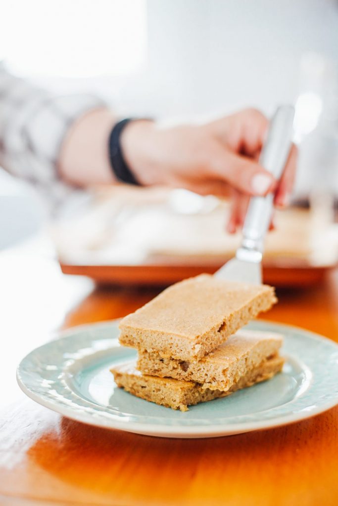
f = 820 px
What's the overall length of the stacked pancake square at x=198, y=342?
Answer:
Around 113 millimetres, longest side.
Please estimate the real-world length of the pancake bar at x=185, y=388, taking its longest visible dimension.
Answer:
Approximately 103 millimetres.
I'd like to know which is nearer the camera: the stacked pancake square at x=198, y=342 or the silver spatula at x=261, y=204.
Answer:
The stacked pancake square, by the look of it.
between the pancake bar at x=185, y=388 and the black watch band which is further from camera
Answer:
The black watch band is the more distant one.
